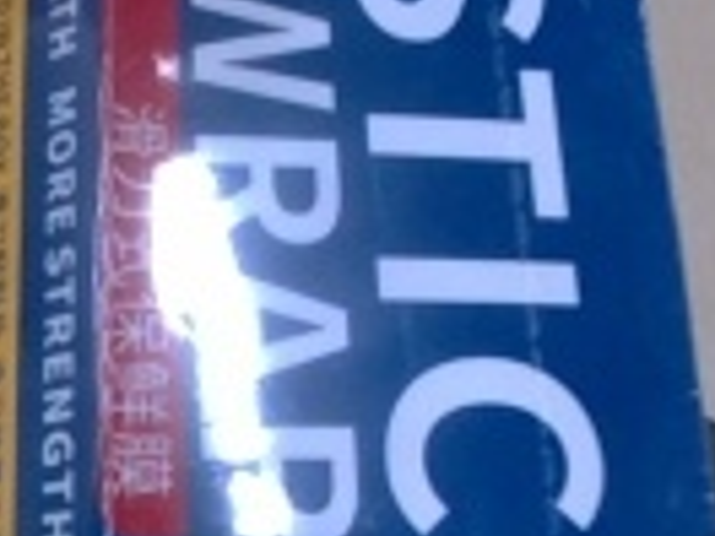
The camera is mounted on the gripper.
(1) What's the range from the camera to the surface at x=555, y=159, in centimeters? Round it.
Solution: Depth: 7 centimetres.
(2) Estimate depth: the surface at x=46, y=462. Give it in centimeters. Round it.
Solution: The camera is 6 centimetres from the surface at x=46, y=462.
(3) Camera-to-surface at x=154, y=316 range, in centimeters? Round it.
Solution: The camera is 6 centimetres from the surface at x=154, y=316.
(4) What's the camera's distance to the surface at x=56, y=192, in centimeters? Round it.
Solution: Its depth is about 6 centimetres.
